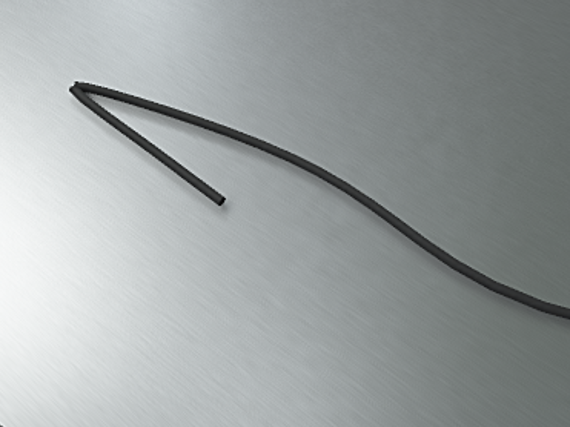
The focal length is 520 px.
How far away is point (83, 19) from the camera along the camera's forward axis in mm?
439

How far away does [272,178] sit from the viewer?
0.362 metres

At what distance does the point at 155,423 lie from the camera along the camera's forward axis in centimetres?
26.5

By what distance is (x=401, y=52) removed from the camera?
451 mm

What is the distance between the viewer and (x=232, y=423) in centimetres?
26.8

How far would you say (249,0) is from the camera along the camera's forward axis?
473mm

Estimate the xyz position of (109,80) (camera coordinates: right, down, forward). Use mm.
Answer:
(-132, -99, 402)

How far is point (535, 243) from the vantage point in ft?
1.151

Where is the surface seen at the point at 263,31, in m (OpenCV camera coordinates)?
(-0.018, -0.152, 0.451)

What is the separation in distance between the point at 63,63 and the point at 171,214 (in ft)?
0.538

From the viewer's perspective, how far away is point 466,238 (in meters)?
0.348

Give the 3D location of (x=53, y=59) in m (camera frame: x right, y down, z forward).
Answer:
(-0.178, -0.117, 0.410)

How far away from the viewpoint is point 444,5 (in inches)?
19.50
